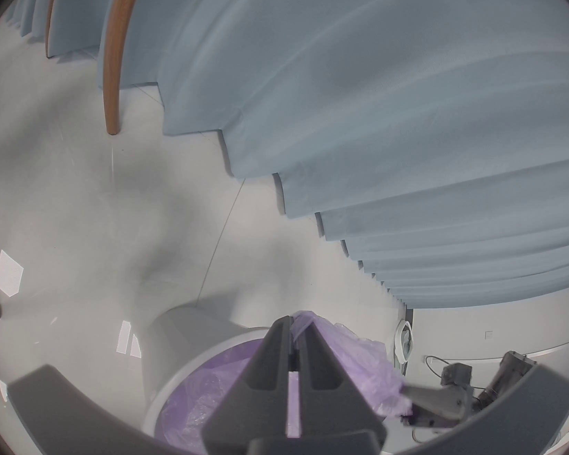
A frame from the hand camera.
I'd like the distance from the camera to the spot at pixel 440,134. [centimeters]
22.7
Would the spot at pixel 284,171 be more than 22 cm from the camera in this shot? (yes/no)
Yes.
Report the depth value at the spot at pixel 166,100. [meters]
0.271
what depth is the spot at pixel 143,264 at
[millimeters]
276
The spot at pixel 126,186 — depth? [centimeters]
26.8
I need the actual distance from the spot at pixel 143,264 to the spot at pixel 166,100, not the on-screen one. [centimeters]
31.8
